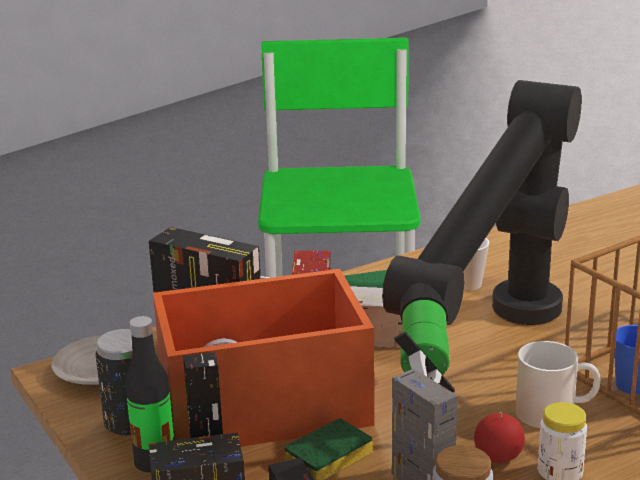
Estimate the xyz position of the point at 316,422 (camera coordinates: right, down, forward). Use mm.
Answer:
(-5, 272, 1734)

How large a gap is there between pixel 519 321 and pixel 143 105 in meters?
3.676

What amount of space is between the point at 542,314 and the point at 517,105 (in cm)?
36.8

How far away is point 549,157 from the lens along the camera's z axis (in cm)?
194.6

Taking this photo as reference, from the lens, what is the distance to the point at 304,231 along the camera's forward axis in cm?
311.7

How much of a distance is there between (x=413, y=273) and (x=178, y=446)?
18.07 inches

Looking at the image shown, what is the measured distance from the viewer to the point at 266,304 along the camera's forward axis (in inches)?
72.74

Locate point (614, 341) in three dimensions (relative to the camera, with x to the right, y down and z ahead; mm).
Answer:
(449, 155, 1773)

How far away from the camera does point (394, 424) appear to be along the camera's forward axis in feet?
5.279

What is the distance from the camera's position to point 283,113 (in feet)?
17.608

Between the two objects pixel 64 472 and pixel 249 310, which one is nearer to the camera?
pixel 249 310

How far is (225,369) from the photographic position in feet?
5.445

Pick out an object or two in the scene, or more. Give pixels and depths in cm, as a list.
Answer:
- box (420, 424): 155.6 cm
- bottle (147, 394): 161.2 cm

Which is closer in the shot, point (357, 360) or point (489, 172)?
point (357, 360)

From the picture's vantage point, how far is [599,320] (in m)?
2.039

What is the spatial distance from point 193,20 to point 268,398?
4.038 m

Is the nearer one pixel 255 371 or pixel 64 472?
pixel 255 371

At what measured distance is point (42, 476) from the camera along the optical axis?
2885 mm
